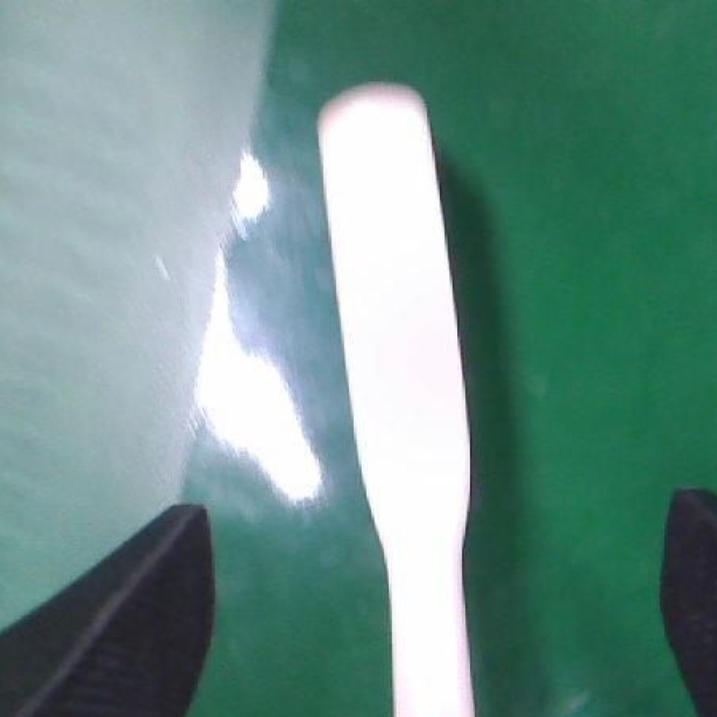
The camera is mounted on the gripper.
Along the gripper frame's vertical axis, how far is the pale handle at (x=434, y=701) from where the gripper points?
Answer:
112 mm down
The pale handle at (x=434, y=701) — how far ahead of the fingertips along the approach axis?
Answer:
around 83 mm
